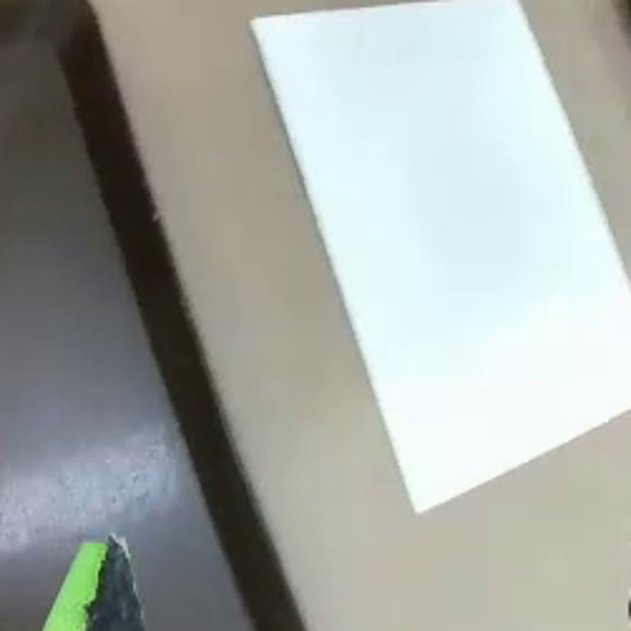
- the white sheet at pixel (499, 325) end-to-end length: 298 mm
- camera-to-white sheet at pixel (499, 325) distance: 545 mm
